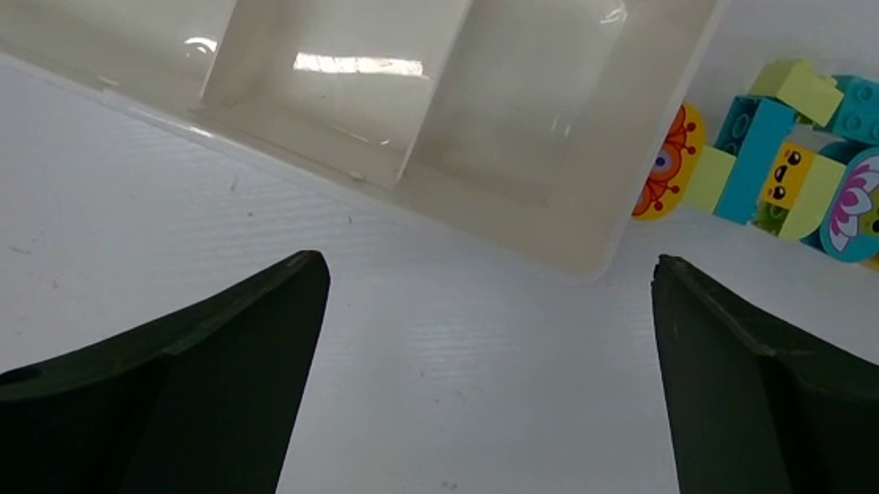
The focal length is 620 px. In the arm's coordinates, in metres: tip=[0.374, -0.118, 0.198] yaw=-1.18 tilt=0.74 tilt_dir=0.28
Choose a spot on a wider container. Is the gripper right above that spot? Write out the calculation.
Wider container: at (386, 5)
Spot straight below the gripper: (460, 182)
Offset right in the image ≈ -0.037 m
Offset up in the image ≈ 0.090 m
Image right, in the arm's axes = (cos(yaw), sin(yaw)) = (cos(-1.18), sin(-1.18)) = (0.381, -0.925)
Image up, in the arm's axes = (-sin(yaw), cos(yaw)) = (0.925, 0.381)
Move = offset right · image right + offset up · image up = -0.037 · (0.381, -0.925) + 0.090 · (0.925, 0.381) = (0.069, 0.069) m
New position = tip + move = (0.374, -0.118) + (0.069, 0.069) = (0.443, -0.049) m
Distance to move = √(0.069² + 0.069²) = 0.098 m
Lined up (within 0.02 m)? 0.098 ≥ 0.02, so no
